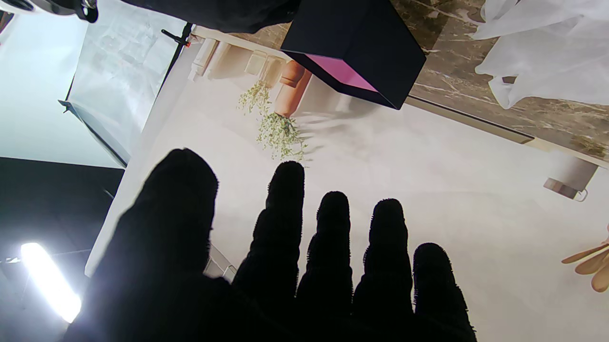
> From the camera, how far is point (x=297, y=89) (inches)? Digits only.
29.1
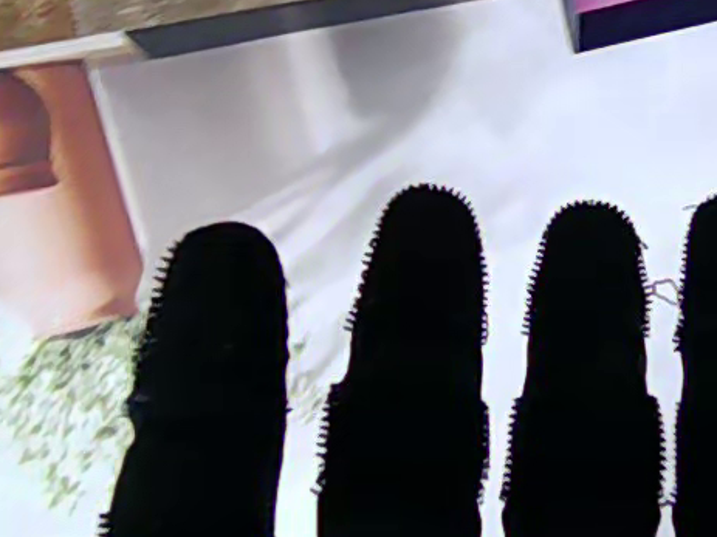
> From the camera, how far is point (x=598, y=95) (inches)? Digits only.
22.5
